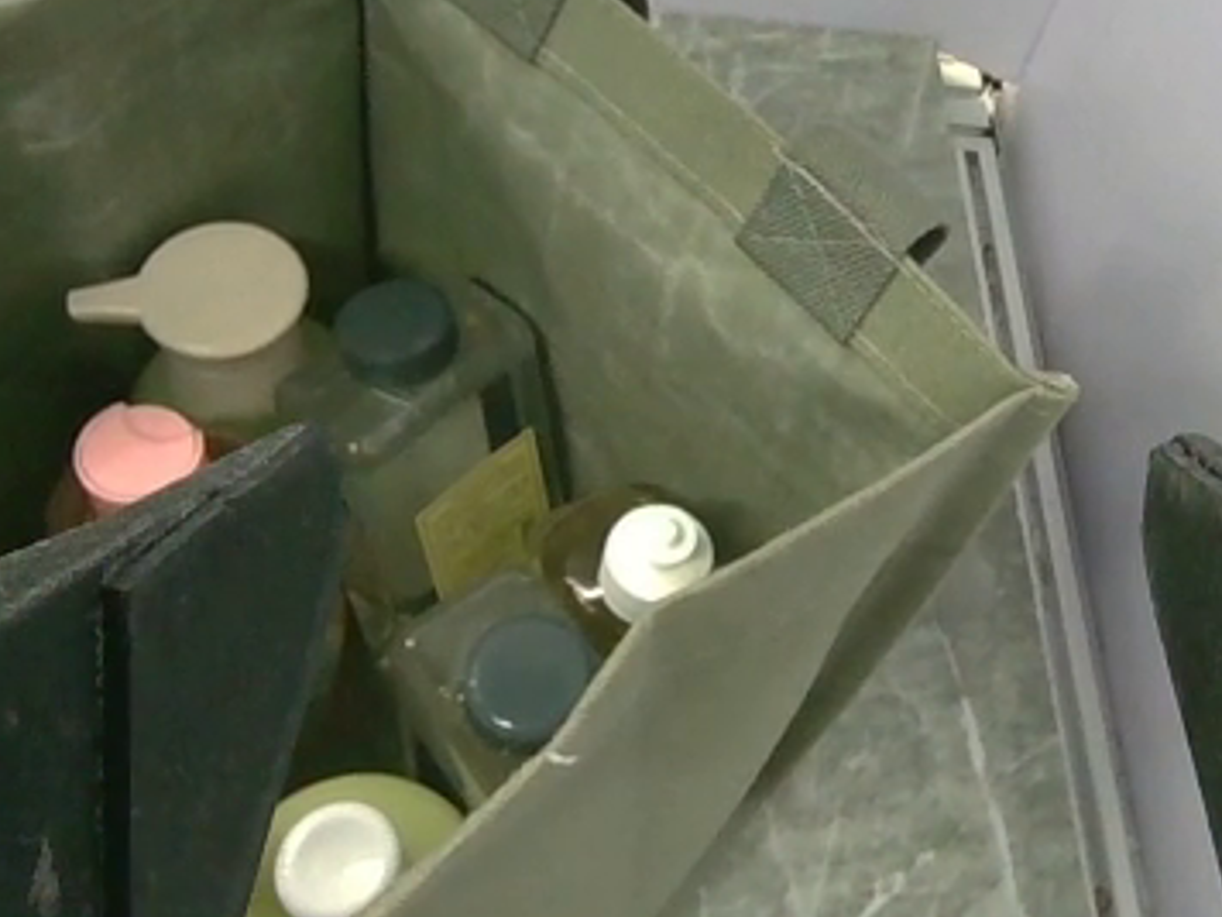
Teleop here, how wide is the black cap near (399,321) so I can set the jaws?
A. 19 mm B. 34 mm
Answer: B. 34 mm
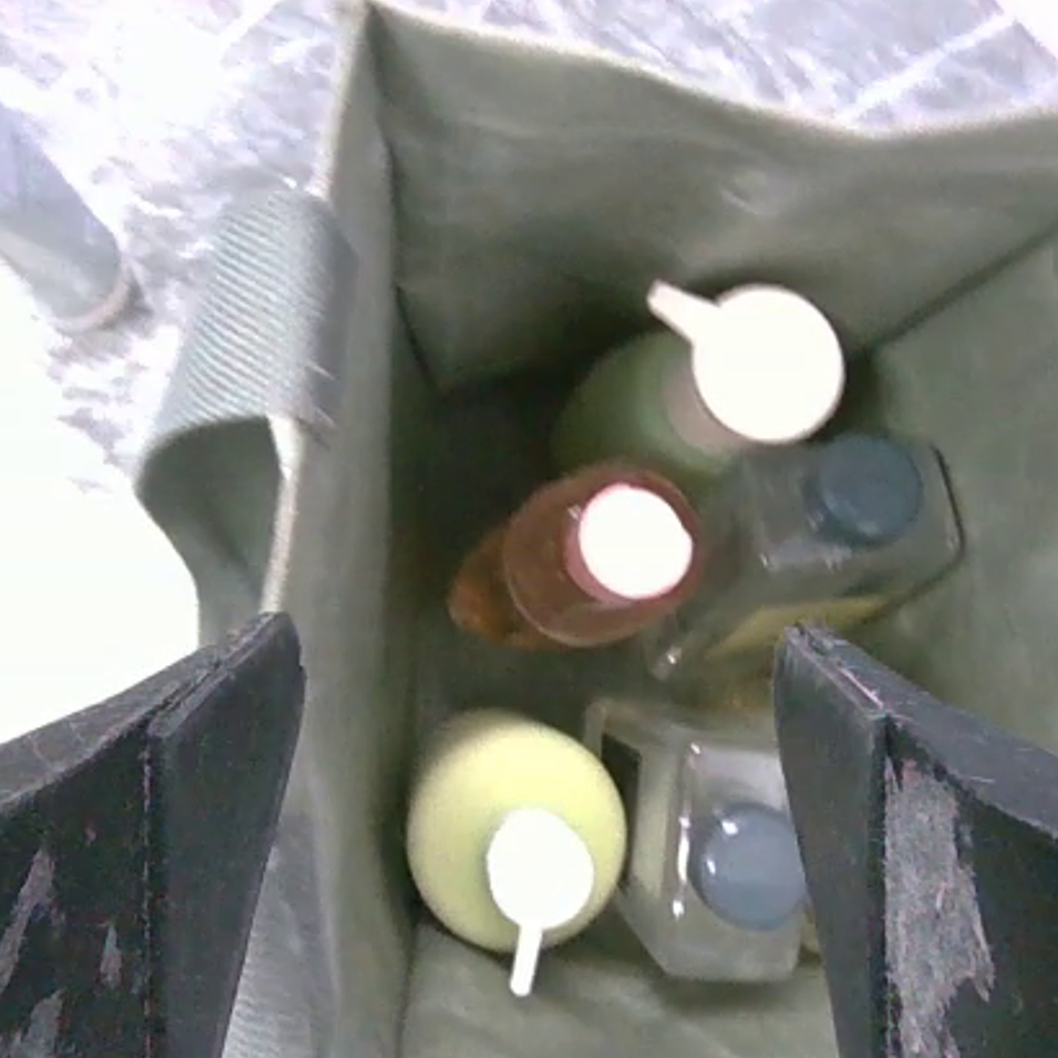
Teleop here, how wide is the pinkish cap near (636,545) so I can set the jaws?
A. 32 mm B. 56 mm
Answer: A. 32 mm
